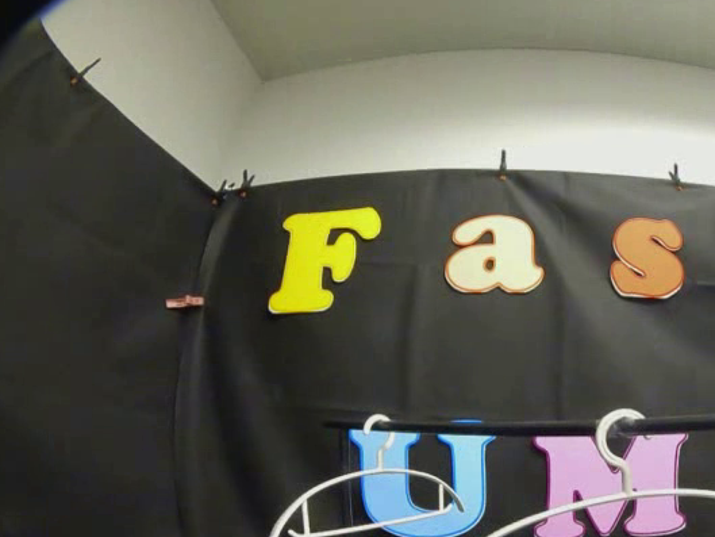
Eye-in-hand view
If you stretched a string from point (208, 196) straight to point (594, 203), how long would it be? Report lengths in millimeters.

I'd say 1154mm.

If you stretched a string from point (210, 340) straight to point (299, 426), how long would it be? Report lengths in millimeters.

I'd say 376mm.

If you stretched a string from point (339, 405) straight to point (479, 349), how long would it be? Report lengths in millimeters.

I'd say 359mm.

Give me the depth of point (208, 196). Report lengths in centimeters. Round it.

I'd estimate 134cm.

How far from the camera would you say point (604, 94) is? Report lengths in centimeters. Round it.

Looks like 160cm.

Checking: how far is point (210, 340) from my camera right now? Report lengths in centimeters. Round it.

Approximately 114cm.

